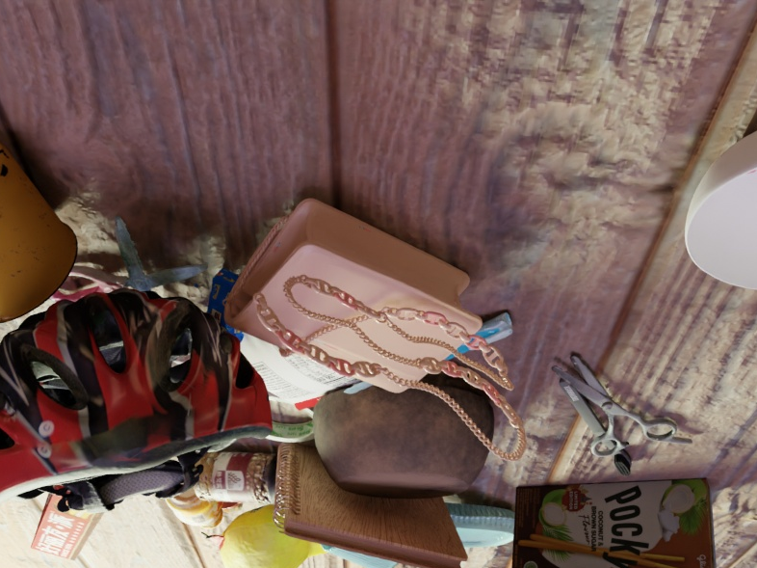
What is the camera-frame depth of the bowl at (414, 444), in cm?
78.9
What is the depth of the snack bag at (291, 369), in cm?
74.5
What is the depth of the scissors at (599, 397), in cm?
75.0
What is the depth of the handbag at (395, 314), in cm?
59.5
